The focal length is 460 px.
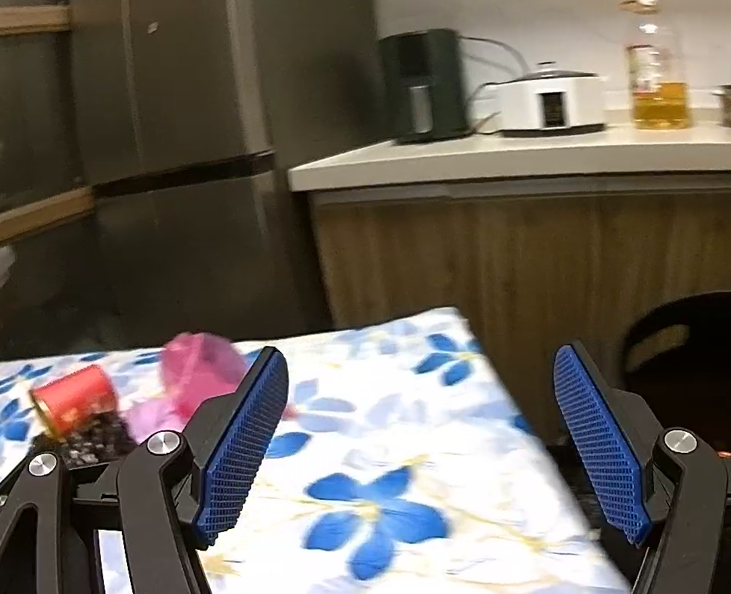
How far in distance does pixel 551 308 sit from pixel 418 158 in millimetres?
390

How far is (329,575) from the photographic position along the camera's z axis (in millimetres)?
232

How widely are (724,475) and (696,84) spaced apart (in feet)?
4.419

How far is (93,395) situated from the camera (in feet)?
1.236

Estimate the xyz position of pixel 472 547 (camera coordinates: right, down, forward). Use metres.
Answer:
(0.059, 0.154, 0.240)

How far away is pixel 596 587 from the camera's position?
0.638 feet

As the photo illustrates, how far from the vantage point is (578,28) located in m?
1.002

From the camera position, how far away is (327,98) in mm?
1053

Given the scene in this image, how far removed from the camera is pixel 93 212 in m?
1.201

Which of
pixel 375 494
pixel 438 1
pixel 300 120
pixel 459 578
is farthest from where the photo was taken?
pixel 438 1

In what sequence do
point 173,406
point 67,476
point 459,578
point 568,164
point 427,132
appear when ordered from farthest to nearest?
point 427,132, point 568,164, point 173,406, point 459,578, point 67,476

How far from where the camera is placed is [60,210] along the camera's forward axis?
1.130 m

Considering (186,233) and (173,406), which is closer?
(173,406)

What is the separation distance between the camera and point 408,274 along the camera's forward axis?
0.942 metres

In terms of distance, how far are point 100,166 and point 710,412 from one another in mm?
1398

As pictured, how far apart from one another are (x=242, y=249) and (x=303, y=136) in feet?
0.956

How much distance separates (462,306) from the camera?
3.008 ft

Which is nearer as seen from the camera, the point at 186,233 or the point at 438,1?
the point at 186,233

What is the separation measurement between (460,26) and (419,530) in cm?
131.6

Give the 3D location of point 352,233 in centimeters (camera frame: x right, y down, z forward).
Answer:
(-2.8, -13.4, 96.2)

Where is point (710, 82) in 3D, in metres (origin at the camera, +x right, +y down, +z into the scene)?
(0.952, -0.574, 0.890)

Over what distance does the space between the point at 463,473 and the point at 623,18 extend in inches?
49.51
